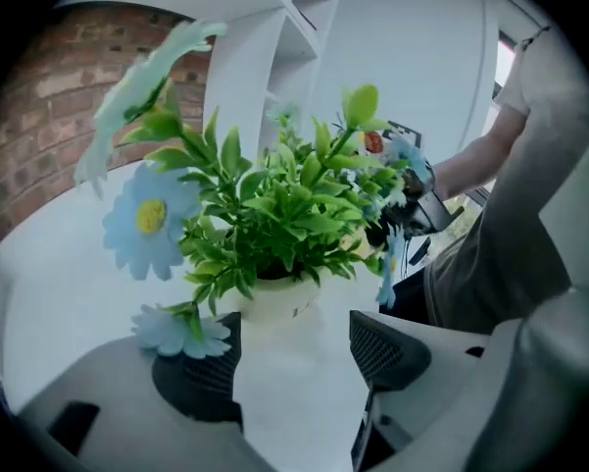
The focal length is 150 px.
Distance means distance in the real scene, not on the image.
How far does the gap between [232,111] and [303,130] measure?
0.30 meters

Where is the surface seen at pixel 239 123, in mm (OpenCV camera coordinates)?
(-147, -303, 331)

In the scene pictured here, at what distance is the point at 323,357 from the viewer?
0.13 metres

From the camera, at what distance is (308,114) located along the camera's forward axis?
0.48m

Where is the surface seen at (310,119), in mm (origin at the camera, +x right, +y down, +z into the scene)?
(59, -455, 491)

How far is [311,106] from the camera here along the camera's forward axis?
1.518ft

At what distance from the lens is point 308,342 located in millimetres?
141

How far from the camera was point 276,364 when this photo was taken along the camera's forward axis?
4.68 inches

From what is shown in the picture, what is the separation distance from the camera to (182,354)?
0.04 metres

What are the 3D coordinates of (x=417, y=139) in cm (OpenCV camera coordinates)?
(15.9, -12.7, 13.8)

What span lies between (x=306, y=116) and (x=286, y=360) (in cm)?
70.0

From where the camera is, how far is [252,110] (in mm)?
302

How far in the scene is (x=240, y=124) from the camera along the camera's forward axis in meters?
0.33

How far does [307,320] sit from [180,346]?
150 mm

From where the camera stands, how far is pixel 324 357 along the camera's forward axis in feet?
0.43

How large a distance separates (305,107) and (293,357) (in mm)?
711
